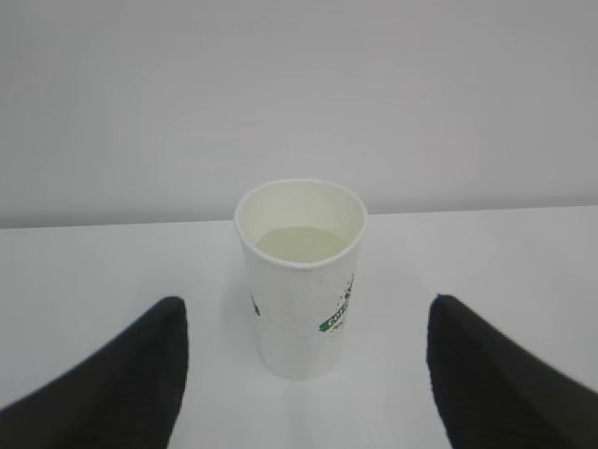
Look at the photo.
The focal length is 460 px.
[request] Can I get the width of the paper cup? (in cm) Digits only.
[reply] 6.2
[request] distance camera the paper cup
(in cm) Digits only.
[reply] 25.0
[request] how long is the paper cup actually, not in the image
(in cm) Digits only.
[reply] 13.2
